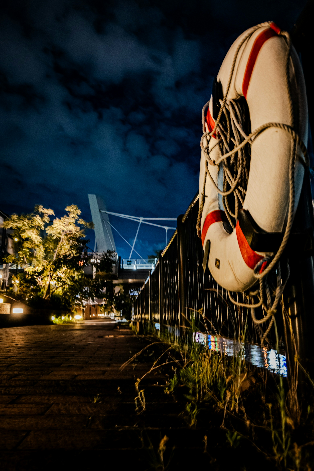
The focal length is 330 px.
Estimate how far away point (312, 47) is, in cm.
154.4
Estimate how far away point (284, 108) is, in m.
1.425
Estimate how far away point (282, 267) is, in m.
1.494
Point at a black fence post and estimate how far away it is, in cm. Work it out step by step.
Position in the image: (181, 272)
Edges: (180, 214), (183, 335)
Apparent size = sqrt((183 - 180)^2 + (335 - 214)^2) = 121 px
Real size ≈ 108.4 cm
Distance = focal length * real size / apparent size = 330 * 108.4 / 121 = 295.6 cm
